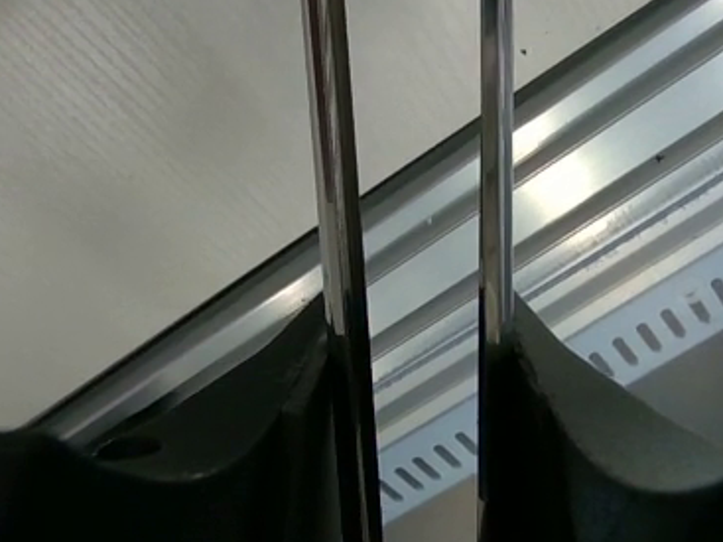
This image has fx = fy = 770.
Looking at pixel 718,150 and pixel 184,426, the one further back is pixel 718,150.
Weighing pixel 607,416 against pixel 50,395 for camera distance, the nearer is pixel 607,416.
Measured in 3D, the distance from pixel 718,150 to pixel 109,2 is 0.205 metres.
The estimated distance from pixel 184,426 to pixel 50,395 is 0.249 metres.
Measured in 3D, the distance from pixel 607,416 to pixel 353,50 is 0.175 metres.
